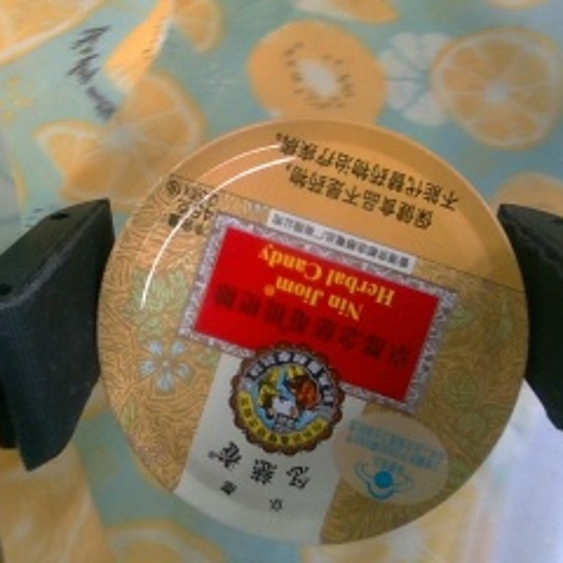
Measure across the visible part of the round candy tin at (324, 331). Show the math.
True size ≈ 6.3 cm
Edges: (99, 331), (526, 331)
Size in pixels = 526 - 99 = 427 px
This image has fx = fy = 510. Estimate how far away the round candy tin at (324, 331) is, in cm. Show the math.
Distance = focal length · true size / size in pixels = 510 · 6.3 / 427 = 7.5 cm
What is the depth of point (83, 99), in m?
0.159
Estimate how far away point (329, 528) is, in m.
0.075
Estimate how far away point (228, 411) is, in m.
0.075
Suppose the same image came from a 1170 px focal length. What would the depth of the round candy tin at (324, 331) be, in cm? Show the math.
Distance = focal length · true size / size in pixels = 1170 · 6.3 / 427 = 17.3 cm
